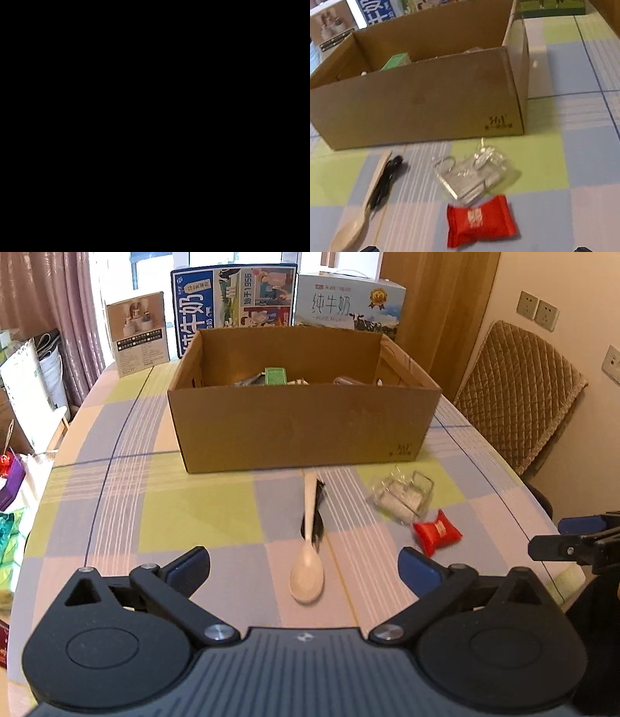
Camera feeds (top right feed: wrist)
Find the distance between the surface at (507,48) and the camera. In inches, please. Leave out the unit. 11.9
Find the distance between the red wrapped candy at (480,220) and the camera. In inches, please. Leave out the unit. 10.7
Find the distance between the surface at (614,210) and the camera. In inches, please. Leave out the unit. 10.2
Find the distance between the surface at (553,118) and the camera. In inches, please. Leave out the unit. 15.3
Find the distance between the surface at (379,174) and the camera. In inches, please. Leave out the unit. 14.3
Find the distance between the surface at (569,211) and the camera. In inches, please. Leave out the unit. 10.9
